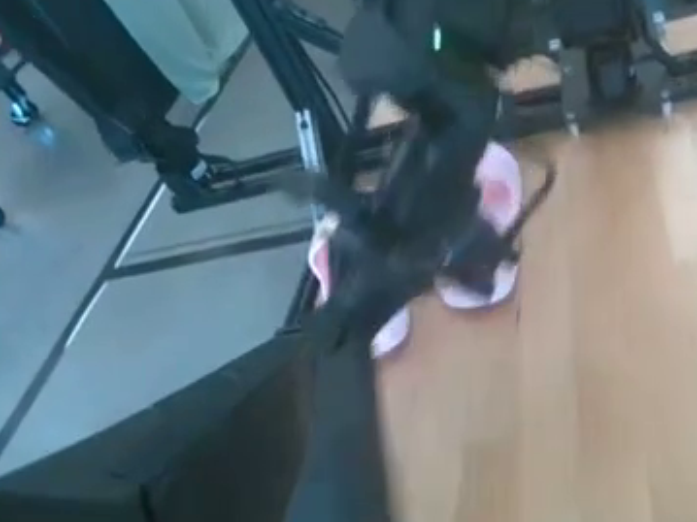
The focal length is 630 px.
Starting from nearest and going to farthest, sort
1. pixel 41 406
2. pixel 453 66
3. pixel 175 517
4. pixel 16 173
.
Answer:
pixel 175 517 → pixel 453 66 → pixel 41 406 → pixel 16 173

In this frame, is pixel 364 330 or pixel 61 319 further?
pixel 61 319

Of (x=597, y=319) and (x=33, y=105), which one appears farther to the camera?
(x=33, y=105)

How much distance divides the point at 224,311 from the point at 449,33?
1.705 meters

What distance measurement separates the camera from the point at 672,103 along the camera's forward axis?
679 mm

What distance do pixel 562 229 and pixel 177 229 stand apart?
2.087 m

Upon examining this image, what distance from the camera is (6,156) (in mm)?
3906

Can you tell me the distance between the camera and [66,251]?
2.764 meters

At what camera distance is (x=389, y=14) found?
0.367 metres

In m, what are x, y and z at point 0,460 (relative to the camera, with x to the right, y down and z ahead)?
(-0.987, 0.579, 1.978)

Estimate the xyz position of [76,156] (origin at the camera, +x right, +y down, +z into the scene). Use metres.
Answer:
(-1.371, -0.539, 3.498)

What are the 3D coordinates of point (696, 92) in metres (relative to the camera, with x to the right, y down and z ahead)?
(0.398, -0.195, 0.668)

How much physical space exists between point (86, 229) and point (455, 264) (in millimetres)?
2665

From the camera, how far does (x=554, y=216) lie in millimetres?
642

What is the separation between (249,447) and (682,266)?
0.535 m

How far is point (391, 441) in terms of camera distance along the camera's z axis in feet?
1.768

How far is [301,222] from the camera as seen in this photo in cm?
218.5

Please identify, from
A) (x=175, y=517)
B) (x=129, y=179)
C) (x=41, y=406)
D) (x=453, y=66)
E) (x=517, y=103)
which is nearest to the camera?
(x=175, y=517)

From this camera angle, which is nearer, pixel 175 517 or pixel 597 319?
pixel 175 517

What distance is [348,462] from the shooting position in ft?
1.681

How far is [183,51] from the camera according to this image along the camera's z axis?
3.046 m

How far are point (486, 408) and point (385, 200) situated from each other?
21.5 cm

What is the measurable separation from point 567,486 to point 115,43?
2.772 metres
